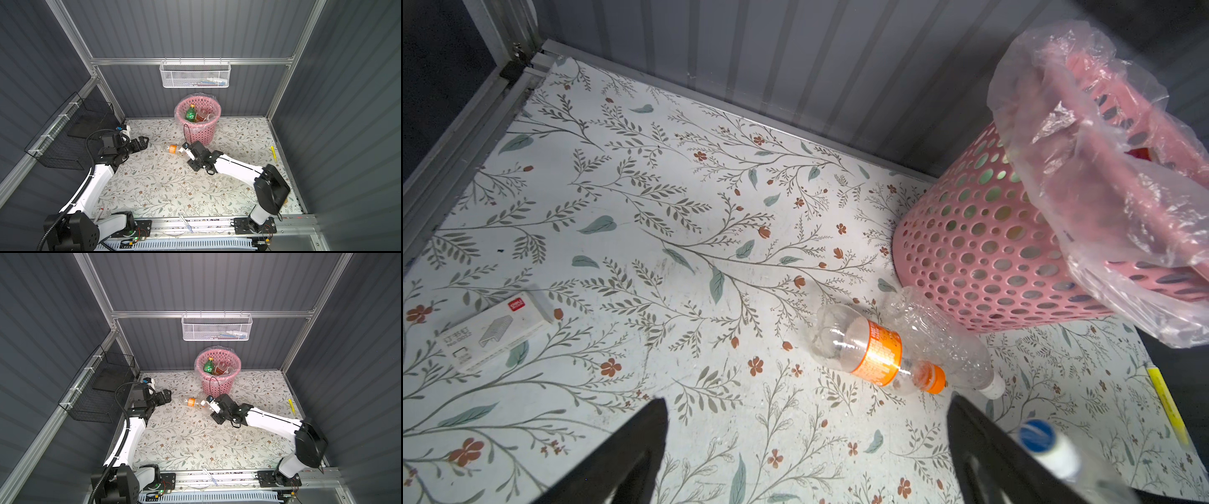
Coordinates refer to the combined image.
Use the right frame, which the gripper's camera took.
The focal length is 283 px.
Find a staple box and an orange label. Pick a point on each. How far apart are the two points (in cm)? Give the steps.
Staple box: pixel (494, 332), depth ≈ 21.6 cm
Orange label: pixel (874, 349), depth ≈ 28.2 cm
Difference in the image plane ≈ 30.8 cm
Depth difference = 28.2 - 21.6 = 6.6 cm
Straight-line distance = √(difference in the image plane² + depth difference²) = √(30.8² + 6.6²) = 31.5 cm
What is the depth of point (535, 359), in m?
0.230
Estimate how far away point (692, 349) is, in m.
0.276
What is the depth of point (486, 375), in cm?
21.5
